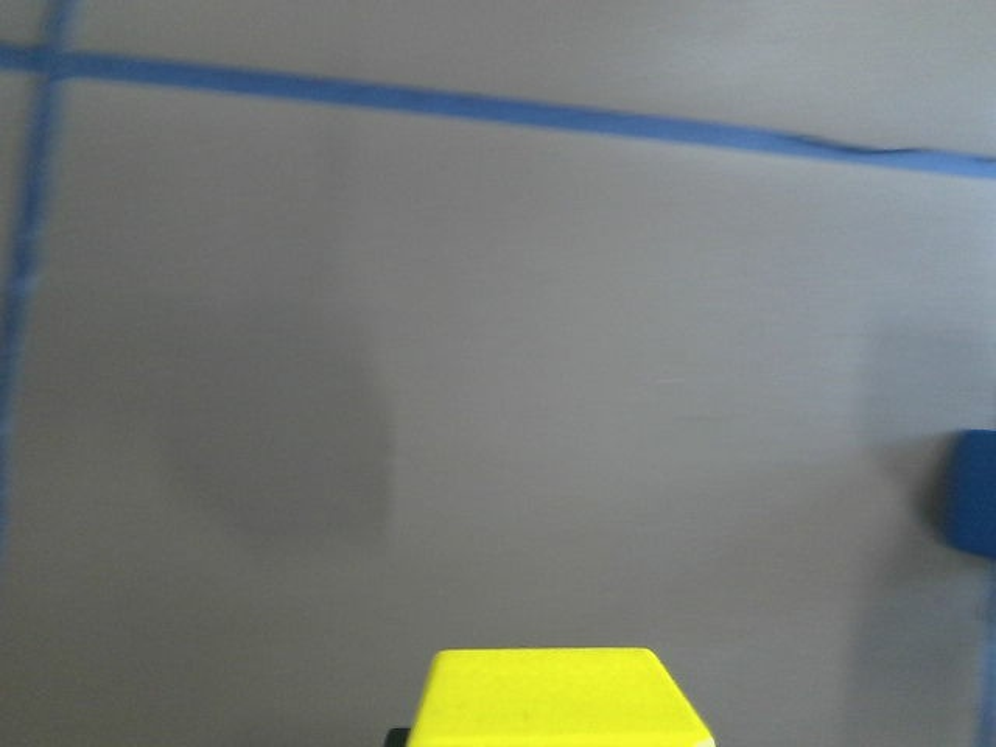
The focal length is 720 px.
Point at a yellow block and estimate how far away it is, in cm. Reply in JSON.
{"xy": [489, 696], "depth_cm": 13.4}
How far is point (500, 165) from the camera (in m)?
0.278
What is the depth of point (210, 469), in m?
0.264
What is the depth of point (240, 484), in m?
0.265
